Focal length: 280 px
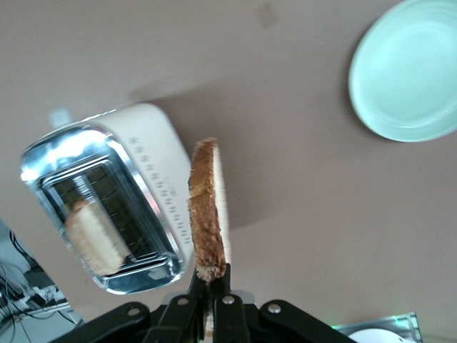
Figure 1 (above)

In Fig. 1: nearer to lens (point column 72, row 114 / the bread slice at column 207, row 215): bread slice at column 207, row 215
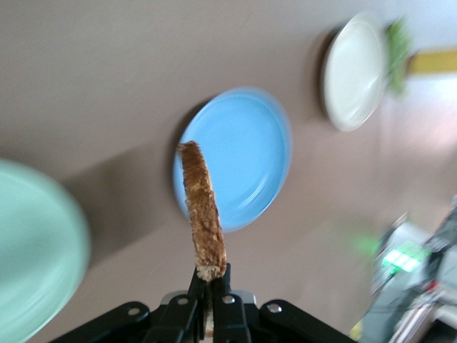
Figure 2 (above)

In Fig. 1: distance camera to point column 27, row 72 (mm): 481
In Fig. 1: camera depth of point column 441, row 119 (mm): 418
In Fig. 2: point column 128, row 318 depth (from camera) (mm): 104
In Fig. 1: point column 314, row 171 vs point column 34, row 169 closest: point column 34, row 169
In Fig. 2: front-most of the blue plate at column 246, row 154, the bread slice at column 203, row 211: bread slice
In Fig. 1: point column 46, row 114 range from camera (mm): 506
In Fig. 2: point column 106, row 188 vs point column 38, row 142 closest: point column 38, row 142
